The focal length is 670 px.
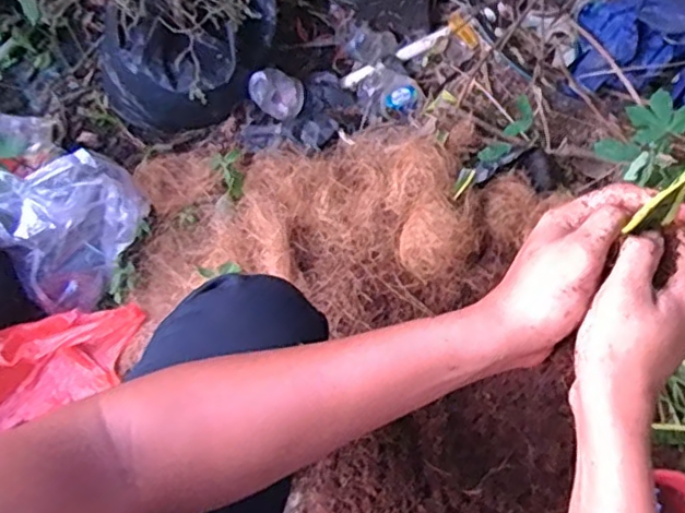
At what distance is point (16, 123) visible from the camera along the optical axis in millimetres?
1176

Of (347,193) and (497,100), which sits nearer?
(347,193)

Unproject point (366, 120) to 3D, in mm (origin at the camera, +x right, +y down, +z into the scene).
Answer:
(41, -228, 1117)

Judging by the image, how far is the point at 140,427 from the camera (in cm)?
38.5

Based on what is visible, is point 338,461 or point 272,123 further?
point 272,123

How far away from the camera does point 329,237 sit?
1025 mm

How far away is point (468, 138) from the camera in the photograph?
3.437 feet

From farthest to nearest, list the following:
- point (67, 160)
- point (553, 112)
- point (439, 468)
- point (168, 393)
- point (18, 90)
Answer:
point (18, 90)
point (553, 112)
point (67, 160)
point (439, 468)
point (168, 393)

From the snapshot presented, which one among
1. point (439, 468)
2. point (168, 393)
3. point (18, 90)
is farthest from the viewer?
point (18, 90)

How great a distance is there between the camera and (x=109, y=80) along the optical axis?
44.87 inches

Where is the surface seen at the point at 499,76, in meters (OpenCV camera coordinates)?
(0.269, -0.307, 1.116)

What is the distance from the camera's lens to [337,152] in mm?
1065

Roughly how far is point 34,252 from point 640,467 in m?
0.884

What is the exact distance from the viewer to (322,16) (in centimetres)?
121.5

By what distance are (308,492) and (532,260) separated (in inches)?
24.52

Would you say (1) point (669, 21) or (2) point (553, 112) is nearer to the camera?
(1) point (669, 21)

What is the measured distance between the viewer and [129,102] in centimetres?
116.1

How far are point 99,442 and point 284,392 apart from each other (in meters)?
0.102

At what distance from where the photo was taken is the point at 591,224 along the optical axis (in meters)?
0.395

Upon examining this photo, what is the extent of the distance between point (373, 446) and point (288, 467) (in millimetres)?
492

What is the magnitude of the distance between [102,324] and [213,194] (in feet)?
0.831

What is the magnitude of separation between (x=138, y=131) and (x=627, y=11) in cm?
83.2

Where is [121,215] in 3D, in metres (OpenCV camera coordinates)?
(-0.330, -0.062, 1.039)
